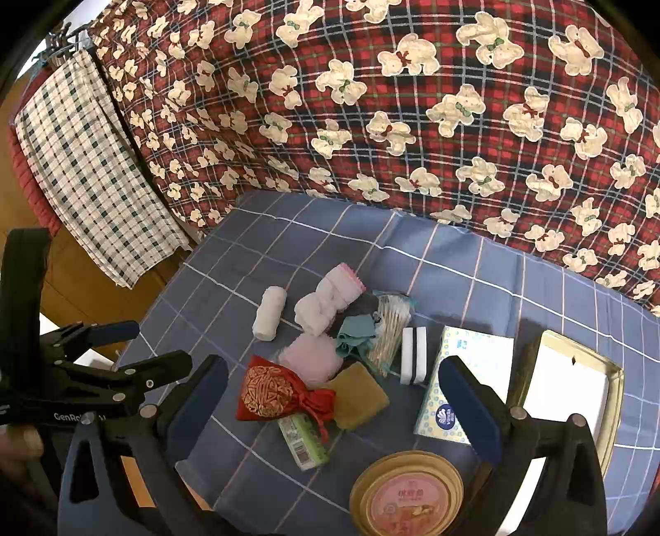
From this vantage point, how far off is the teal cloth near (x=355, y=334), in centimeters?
approximately 29.0 centimeters
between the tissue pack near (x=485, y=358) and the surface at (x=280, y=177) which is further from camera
the surface at (x=280, y=177)
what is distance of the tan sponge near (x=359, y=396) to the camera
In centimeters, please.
approximately 25.7 centimeters
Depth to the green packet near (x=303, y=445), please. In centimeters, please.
approximately 22.6 centimeters
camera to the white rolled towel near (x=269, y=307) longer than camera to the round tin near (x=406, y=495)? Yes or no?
yes
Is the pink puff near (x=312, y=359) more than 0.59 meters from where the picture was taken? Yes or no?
no
